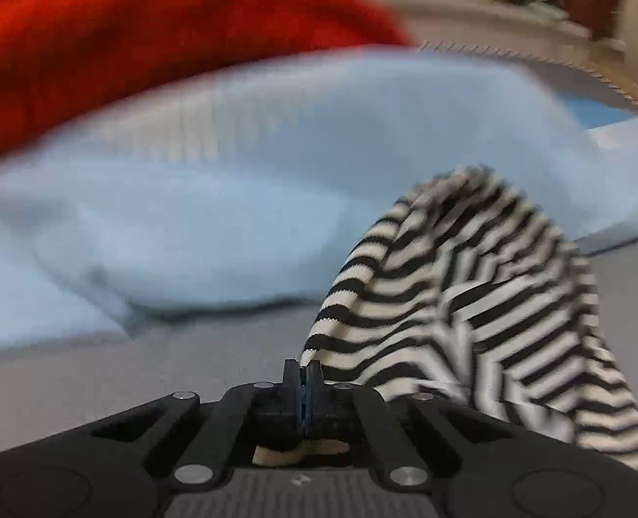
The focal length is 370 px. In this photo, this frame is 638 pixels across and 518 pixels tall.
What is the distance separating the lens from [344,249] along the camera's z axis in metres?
0.223

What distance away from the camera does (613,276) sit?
0.230m

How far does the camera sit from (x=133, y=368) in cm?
19.6

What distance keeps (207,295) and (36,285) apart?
141 millimetres

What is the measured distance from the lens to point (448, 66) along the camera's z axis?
0.211 m

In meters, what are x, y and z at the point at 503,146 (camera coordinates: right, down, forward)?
(0.126, -0.078, 0.219)

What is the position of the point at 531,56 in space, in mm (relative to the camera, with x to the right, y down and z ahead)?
(551, -530, 720)

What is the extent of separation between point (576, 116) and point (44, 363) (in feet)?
2.427

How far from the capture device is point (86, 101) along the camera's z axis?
0.197m

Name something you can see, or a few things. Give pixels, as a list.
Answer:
- striped garment [485,305]

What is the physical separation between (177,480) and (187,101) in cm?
20.9

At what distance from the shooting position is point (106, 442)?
0.195 ft

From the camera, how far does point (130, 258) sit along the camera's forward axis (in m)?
0.194

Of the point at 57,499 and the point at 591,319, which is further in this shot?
the point at 591,319

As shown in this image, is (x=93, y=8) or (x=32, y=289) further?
(x=32, y=289)

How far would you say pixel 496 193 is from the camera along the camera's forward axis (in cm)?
21.9

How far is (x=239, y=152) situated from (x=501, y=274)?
177 millimetres

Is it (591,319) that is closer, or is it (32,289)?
(591,319)
